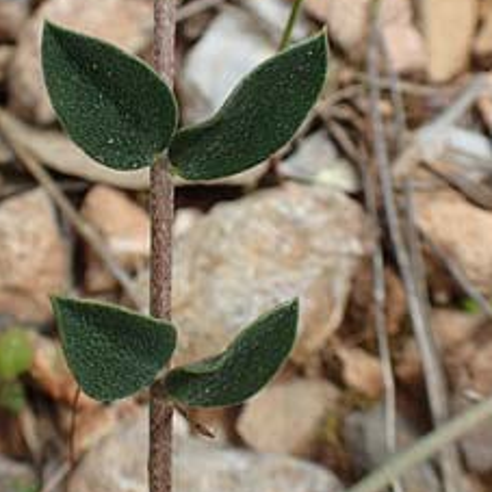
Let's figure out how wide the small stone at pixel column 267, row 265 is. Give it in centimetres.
Close to 2.5 cm.
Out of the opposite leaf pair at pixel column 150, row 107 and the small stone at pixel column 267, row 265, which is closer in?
Pretty sure it's the opposite leaf pair.
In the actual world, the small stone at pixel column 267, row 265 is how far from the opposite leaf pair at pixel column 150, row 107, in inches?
Estimated: 3.2 in.
